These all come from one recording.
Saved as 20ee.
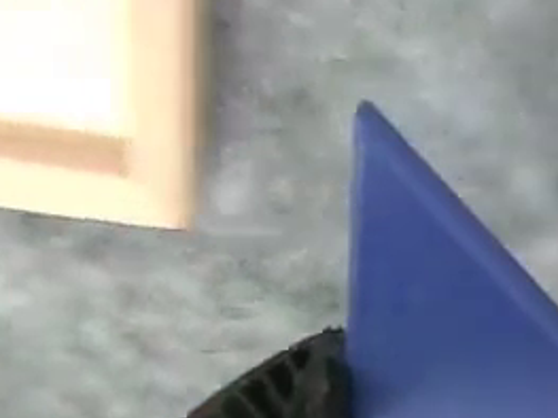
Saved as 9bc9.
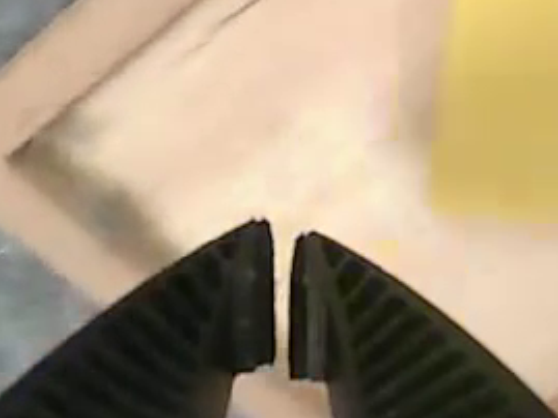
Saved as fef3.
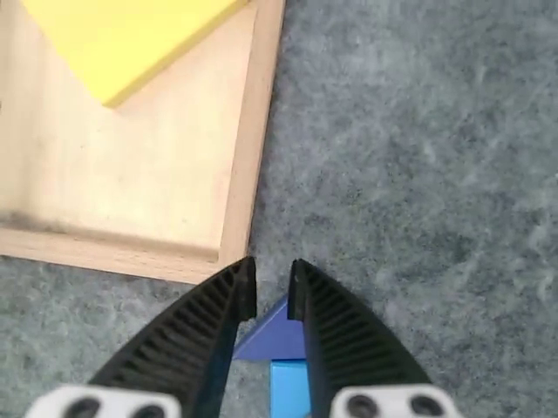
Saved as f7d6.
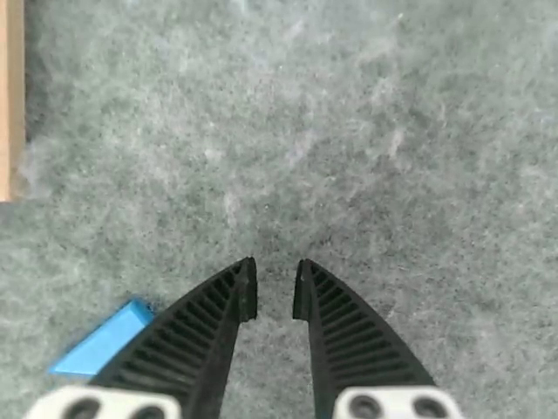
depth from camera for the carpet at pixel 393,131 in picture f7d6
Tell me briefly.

The carpet at pixel 393,131 in picture f7d6 sits about 0.134 m away.

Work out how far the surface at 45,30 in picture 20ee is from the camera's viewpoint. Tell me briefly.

Estimated at 0.169 m.

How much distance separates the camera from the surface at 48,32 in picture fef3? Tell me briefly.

Close to 0.150 m.

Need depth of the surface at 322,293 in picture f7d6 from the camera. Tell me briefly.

0.112 m.

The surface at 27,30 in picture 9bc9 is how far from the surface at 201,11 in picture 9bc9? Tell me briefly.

About 0.029 m.

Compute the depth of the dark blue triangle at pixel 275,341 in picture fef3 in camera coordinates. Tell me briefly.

Roughly 0.158 m from the viewpoint.

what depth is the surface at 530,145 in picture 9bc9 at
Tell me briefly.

Somewhere near 0.155 m.

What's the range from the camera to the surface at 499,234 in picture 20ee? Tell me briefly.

The depth is 0.174 m.

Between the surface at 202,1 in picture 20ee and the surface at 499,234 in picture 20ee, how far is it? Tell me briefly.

roughly 0.067 m

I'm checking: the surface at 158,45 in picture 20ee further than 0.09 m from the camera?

Yes.

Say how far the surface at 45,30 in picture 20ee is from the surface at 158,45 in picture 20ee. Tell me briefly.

I'd say 0.023 m.

